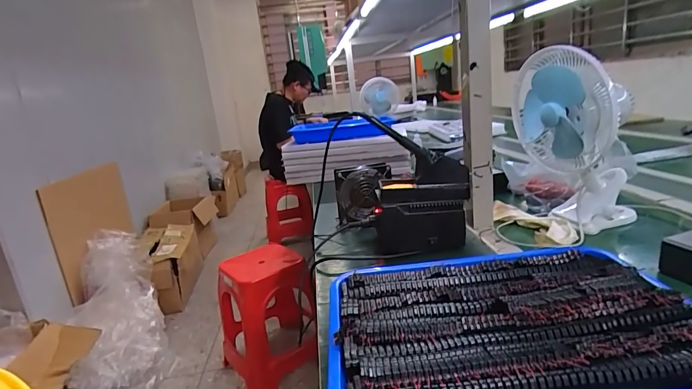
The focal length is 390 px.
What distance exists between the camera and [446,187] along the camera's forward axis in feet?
2.156

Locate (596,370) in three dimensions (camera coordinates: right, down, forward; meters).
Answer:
(0.197, 0.138, 0.305)

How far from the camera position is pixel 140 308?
1660 mm

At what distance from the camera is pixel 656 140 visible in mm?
1410

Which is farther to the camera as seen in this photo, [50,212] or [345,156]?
[50,212]

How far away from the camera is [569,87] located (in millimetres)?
617

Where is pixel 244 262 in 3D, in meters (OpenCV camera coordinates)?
(-0.395, 0.267, 1.522)

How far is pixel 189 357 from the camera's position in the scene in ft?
5.722

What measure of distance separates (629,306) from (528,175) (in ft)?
1.784

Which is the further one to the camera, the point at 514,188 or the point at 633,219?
the point at 514,188

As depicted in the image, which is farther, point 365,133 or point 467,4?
point 365,133

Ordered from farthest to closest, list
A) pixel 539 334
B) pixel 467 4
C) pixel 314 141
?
1. pixel 314 141
2. pixel 467 4
3. pixel 539 334

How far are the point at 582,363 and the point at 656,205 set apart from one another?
24.37 inches

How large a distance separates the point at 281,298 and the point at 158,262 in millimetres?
871

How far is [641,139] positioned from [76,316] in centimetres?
245.0

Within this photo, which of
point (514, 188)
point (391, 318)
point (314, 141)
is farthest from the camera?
point (314, 141)

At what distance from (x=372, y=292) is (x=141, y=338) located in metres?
1.571

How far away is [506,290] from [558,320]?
6.4 centimetres

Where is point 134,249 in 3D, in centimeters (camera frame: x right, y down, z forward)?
(-111.8, 29.3, 205.8)

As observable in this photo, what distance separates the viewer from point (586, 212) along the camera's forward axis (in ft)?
2.329

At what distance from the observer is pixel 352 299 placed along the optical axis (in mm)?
452

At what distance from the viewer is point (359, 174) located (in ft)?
2.714

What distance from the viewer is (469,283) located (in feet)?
1.528
